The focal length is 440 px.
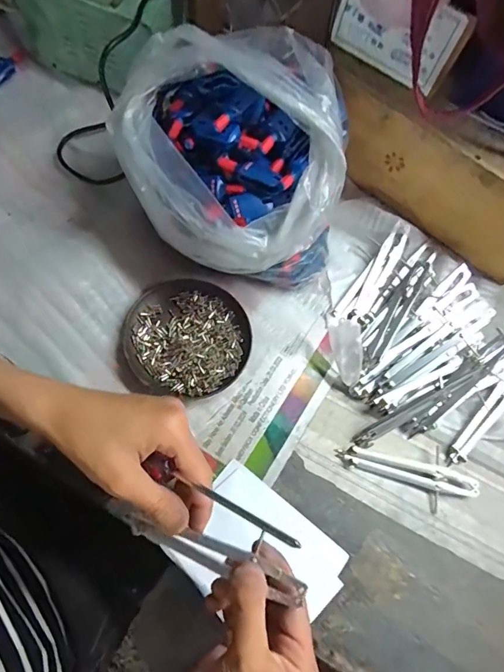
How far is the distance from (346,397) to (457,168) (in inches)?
9.29

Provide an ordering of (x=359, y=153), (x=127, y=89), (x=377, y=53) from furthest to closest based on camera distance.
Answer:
(x=359, y=153), (x=377, y=53), (x=127, y=89)

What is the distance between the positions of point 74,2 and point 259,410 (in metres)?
0.434

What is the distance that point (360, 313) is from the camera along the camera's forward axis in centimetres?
45.3

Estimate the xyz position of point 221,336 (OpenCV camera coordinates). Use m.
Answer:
(-0.030, 0.002, 0.417)

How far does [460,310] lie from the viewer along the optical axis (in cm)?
44.9

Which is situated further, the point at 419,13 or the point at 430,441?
the point at 430,441

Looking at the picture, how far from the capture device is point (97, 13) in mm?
447

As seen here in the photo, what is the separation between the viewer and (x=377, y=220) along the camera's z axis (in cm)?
48.0

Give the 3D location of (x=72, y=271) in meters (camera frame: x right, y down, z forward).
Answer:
(-0.170, -0.060, 0.408)

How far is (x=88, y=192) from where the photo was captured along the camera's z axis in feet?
1.488

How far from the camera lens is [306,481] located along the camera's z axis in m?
0.389

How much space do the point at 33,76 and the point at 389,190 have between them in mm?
423

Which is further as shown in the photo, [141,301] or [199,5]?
[199,5]

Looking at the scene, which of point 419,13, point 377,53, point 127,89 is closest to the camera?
point 419,13

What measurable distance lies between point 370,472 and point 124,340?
25.8 centimetres

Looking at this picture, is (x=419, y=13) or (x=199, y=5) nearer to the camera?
(x=419, y=13)

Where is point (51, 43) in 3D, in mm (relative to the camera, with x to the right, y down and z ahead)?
(-222, -320, 494)

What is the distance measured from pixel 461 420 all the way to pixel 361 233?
8.60 inches

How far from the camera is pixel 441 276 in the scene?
18.25 inches

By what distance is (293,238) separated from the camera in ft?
1.235

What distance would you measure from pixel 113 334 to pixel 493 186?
376mm

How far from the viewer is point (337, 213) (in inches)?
19.67
